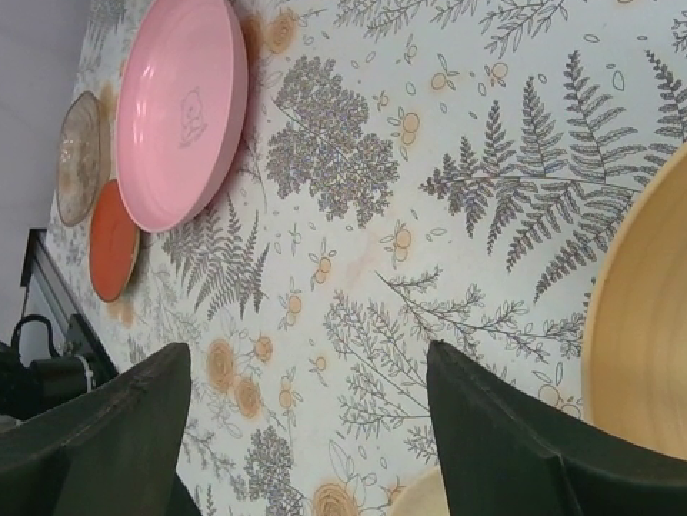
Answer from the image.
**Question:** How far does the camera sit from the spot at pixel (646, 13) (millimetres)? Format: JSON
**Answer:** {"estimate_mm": 216}

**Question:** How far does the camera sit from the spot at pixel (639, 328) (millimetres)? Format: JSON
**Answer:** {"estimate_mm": 194}

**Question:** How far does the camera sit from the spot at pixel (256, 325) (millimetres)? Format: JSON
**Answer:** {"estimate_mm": 382}

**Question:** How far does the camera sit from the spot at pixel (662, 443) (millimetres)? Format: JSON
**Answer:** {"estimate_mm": 190}

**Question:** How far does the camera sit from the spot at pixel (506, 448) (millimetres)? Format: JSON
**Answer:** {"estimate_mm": 88}

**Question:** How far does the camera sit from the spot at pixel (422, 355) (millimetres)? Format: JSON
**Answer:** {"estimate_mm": 280}

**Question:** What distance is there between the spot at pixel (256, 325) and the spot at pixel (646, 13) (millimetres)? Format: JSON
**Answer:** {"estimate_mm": 275}

